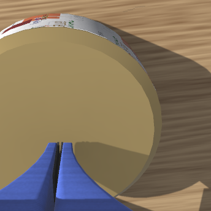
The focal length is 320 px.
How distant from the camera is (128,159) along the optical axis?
13.1 centimetres

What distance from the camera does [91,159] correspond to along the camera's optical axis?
0.130m

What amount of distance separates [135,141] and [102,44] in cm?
4.2

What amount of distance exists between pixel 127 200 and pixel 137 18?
104 millimetres

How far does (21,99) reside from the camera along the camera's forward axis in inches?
4.54

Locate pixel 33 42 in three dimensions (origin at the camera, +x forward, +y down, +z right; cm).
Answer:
(10.6, -2.2, -2.5)

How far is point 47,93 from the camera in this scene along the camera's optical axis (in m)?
0.115

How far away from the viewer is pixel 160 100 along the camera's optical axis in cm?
16.0

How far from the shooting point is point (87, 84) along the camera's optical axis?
115 mm

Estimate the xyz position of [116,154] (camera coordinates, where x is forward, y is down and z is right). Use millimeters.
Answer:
(129, 20, 4)

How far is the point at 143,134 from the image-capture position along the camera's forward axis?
126mm

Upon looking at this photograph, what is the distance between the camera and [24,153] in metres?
0.126

